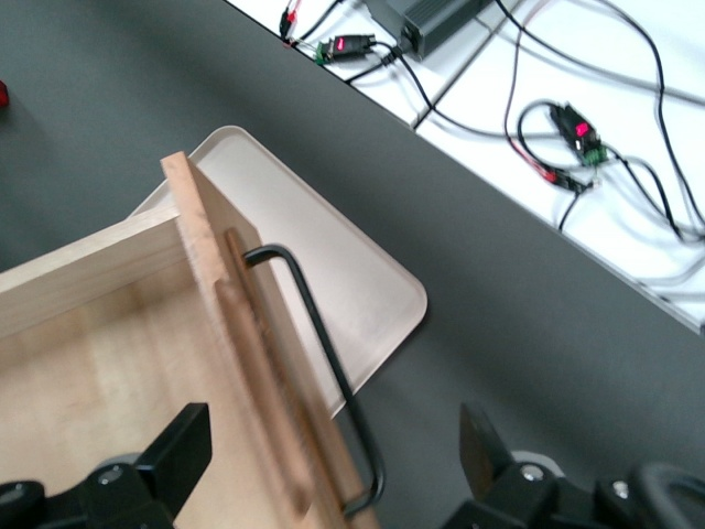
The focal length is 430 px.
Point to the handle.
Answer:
[332,356]

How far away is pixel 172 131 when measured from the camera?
0.603 meters

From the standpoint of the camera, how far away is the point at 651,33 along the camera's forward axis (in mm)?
548

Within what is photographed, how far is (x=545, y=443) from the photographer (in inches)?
18.45

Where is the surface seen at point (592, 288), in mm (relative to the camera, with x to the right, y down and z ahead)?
(275, 27, 494)

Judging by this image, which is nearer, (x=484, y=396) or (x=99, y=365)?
(x=99, y=365)

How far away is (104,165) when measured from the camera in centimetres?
60.4

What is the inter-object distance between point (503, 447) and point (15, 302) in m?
0.288

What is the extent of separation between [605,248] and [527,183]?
0.120 meters

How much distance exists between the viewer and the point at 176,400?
27.8 centimetres

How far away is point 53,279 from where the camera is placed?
0.249 m

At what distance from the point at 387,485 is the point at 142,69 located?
666 millimetres

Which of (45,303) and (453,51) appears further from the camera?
(453,51)

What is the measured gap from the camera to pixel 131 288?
0.293 m

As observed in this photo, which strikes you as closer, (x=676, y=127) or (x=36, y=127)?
(x=676, y=127)

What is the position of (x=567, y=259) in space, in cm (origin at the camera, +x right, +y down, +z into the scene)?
(25.1, -0.7, 50.4)

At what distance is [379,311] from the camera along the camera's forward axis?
0.518m

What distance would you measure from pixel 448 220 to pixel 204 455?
443 mm
